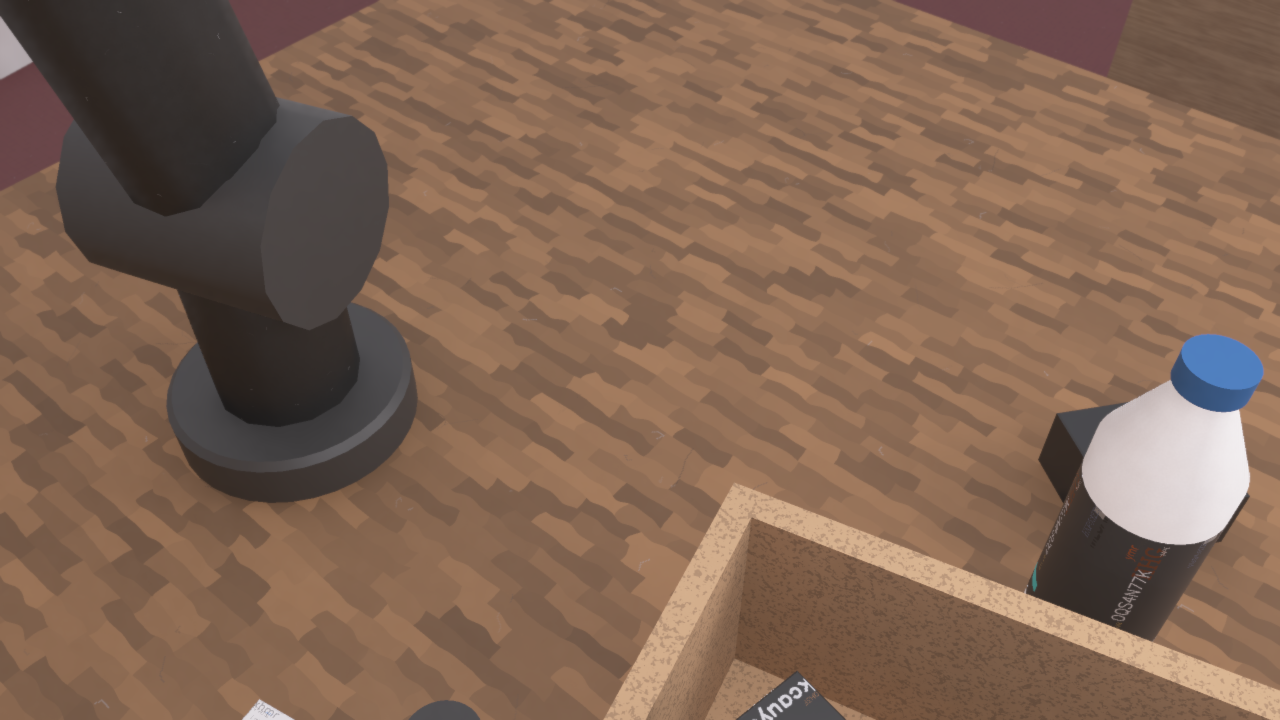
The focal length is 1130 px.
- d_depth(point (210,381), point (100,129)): 18.1 centimeters
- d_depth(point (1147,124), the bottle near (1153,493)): 42.9 centimeters
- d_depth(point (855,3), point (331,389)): 39.9 centimeters
